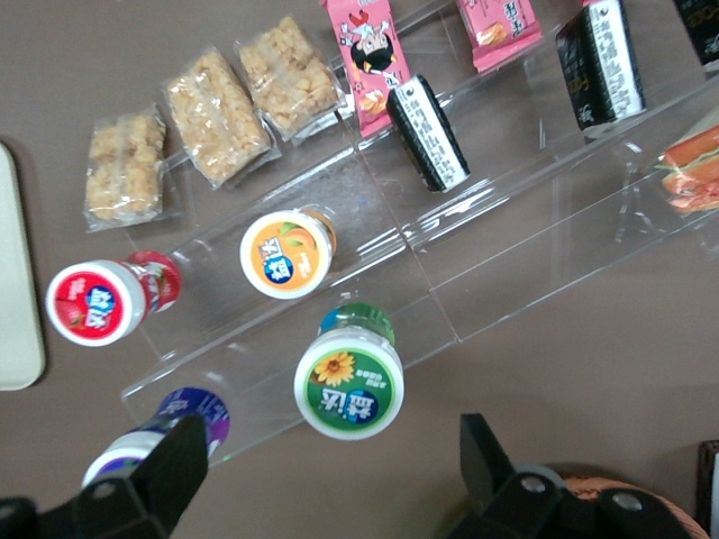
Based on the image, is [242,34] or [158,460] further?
[242,34]

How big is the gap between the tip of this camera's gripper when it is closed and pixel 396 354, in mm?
72

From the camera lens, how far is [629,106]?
273 millimetres

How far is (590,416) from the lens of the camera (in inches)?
17.92

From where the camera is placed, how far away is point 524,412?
0.46 m

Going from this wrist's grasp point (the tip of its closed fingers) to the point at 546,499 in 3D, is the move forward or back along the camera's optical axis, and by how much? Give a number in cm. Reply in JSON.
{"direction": "back", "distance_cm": 6.4}

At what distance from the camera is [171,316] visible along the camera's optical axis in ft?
1.48

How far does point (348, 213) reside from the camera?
16.72 inches

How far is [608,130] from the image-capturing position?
28.5 centimetres

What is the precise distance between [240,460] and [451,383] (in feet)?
0.81

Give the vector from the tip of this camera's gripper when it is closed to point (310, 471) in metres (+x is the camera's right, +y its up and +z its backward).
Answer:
(-0.049, -0.167, -0.318)

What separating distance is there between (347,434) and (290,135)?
0.840 ft

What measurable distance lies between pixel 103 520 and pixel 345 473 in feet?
1.39

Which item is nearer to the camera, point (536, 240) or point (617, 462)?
point (536, 240)

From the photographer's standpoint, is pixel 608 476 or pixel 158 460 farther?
pixel 608 476

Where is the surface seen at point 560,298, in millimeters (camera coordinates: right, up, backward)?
(198, -28, -436)

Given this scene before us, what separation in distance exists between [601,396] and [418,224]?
0.27 meters

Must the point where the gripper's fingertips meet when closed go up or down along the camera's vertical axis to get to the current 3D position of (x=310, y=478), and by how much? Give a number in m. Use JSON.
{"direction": "down", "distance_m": 0.177}

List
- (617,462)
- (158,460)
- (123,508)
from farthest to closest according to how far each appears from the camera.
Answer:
(617,462) > (158,460) > (123,508)

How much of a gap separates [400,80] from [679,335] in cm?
37.8

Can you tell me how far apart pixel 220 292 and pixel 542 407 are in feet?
1.17

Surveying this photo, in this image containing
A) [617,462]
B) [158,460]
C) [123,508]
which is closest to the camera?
[123,508]

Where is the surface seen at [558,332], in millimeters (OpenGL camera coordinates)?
(199, -65, -442)

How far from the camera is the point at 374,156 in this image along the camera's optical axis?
1.362 ft

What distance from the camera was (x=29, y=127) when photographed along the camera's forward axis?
424 mm

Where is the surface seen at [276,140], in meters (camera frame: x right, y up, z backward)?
(-0.083, 0.123, -0.412)

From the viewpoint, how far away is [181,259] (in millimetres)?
439
